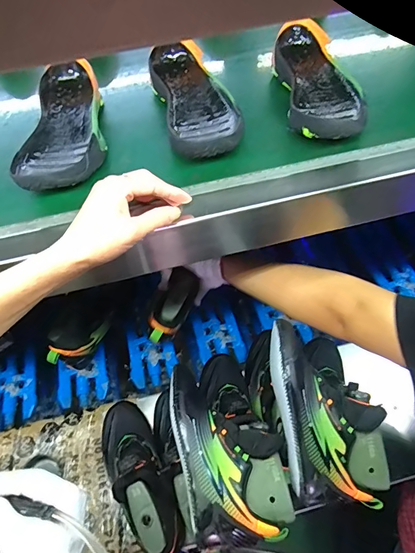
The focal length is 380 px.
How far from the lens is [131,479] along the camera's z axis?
49.8 centimetres

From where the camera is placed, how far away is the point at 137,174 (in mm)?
387

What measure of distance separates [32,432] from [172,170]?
1.679 ft

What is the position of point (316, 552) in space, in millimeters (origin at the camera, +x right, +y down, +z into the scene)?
(306, 774, 1068)

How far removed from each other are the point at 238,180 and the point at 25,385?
59.0 centimetres

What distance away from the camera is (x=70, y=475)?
0.623m

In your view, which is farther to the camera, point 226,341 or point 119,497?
point 226,341

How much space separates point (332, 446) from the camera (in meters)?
0.468

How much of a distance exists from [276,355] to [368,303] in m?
0.142

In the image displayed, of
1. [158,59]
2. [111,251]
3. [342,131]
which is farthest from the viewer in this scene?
[158,59]

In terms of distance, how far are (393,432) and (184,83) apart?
81.4cm

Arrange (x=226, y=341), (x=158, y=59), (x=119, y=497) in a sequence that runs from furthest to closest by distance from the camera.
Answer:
1. (x=226, y=341)
2. (x=158, y=59)
3. (x=119, y=497)

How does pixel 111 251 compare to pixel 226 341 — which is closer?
pixel 111 251

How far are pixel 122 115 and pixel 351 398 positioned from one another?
1.652 ft

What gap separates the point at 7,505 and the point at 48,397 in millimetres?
605

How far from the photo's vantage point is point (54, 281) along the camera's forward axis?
1.143 feet

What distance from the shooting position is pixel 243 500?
43.9cm

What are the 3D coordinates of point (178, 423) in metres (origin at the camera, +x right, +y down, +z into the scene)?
(-0.036, 0.186, 0.481)

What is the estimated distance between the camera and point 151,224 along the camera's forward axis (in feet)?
1.202

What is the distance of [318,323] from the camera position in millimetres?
552

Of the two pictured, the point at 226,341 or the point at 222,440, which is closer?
the point at 222,440

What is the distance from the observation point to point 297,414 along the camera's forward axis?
468 mm

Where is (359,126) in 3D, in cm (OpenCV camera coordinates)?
(17.4, -17.2, 43.6)
